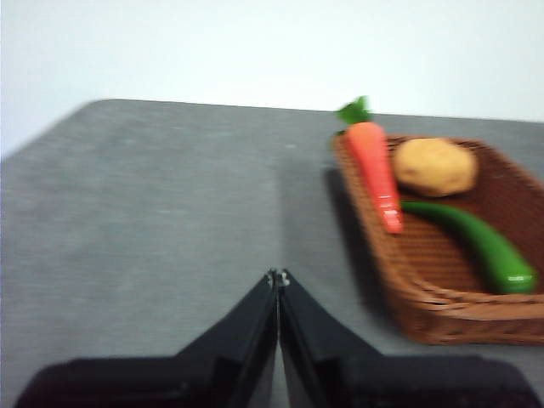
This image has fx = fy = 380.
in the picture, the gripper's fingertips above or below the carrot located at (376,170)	Below.
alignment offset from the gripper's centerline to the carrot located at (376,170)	Right by 10 cm and down by 4 cm.
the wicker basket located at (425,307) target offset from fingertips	Right by 9 cm, down by 6 cm and forward by 8 cm.
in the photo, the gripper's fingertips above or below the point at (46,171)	Below.
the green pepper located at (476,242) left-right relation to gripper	Right.
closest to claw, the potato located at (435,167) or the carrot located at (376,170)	The carrot.
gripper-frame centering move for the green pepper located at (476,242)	Right by 17 cm and down by 7 cm.
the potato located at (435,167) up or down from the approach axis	Down.
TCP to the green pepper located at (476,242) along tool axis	18 cm.
